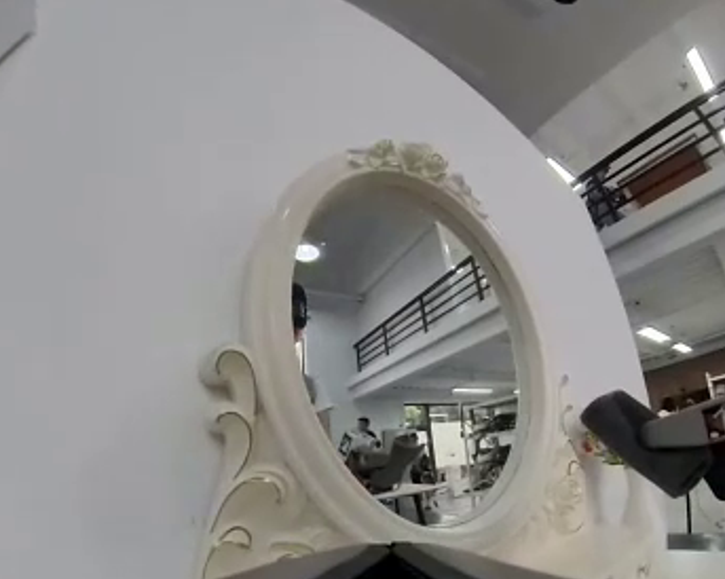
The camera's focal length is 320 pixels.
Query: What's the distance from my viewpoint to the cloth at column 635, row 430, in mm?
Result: 220 mm
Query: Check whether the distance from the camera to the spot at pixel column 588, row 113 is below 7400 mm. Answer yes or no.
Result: yes
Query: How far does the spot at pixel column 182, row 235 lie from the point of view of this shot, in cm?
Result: 39.6 cm
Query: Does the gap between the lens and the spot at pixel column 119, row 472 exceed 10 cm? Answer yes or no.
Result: yes
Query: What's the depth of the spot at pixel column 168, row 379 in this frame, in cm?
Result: 31.0 cm
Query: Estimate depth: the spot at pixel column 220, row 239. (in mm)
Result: 416 mm
